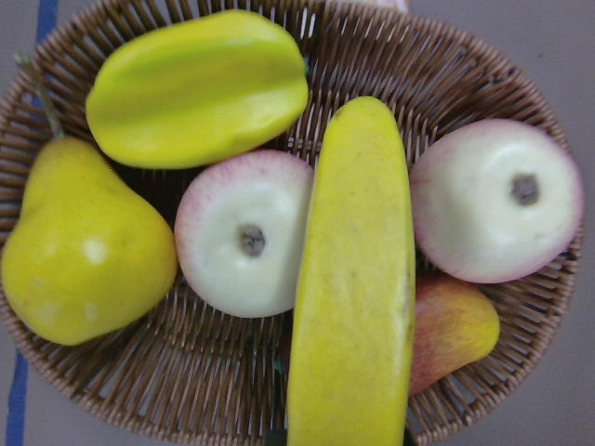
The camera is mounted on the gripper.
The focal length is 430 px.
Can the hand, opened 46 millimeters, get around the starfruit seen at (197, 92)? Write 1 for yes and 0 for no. 0
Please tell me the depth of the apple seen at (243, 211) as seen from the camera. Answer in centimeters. 18.0 centimeters
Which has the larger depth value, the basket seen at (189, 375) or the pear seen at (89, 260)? The basket
